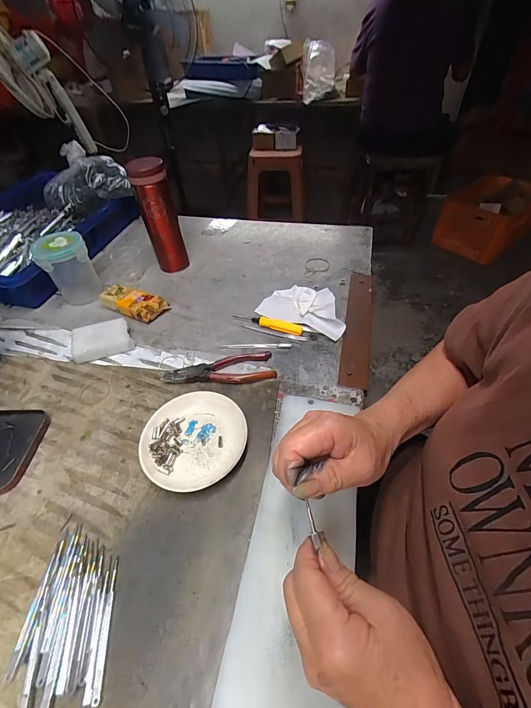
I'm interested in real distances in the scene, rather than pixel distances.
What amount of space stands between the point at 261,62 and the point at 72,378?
173.0 centimetres

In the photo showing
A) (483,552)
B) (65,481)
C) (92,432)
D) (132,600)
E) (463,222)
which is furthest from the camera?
(463,222)

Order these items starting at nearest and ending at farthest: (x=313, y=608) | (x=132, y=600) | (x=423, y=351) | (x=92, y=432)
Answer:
(x=313, y=608)
(x=132, y=600)
(x=92, y=432)
(x=423, y=351)

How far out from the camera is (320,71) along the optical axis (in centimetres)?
137.3

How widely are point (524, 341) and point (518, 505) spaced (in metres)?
0.106

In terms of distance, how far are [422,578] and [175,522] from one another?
224 millimetres

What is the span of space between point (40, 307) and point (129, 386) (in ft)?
0.886

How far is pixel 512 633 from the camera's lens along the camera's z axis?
18.1 cm

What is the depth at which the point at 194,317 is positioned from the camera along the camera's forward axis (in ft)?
1.750

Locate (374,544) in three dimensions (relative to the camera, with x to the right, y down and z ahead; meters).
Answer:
(0.116, 0.203, 0.342)

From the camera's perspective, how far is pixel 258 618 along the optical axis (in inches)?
10.19

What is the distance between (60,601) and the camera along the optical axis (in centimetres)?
27.3

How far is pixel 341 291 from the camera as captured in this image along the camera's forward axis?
549 millimetres

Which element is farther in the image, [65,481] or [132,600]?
[65,481]

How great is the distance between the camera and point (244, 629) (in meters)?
0.256

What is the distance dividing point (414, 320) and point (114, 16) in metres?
1.676

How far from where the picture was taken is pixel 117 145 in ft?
5.878

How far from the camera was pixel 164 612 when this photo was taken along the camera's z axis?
0.271 meters

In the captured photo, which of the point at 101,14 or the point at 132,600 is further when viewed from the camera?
the point at 101,14

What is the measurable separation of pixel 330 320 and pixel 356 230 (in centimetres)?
28.8

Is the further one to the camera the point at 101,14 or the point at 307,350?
the point at 101,14

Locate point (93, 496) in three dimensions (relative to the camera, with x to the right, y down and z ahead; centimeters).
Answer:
(-18.2, 15.1, 34.1)

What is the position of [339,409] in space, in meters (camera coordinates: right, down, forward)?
(0.090, 0.067, 0.388)
